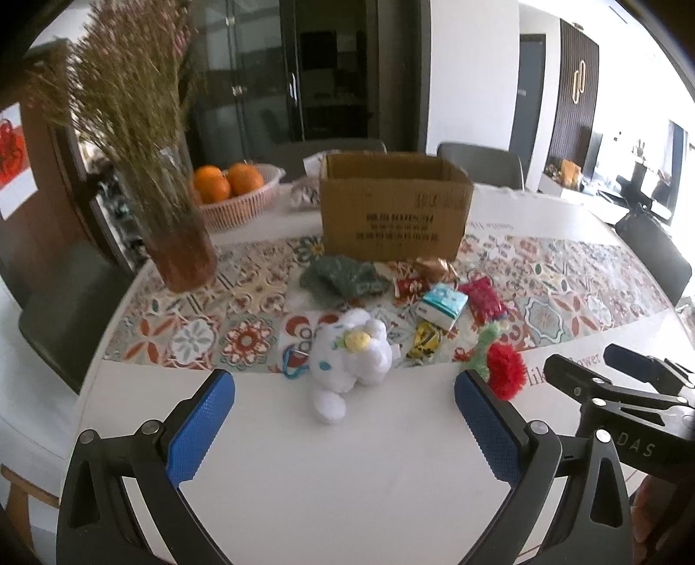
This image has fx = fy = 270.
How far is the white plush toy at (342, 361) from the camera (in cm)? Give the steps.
Actual size ≈ 10.6 cm
Edges: (312, 391), (383, 323)
Size in pixels = √((383 - 312)² + (391 - 323)²) = 98 px
Depth = focal length × actual size / size in pixels = 270 × 10.6 / 98 = 29.2 cm
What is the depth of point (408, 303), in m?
0.39
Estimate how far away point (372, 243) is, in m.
0.42
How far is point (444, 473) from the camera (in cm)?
22.0
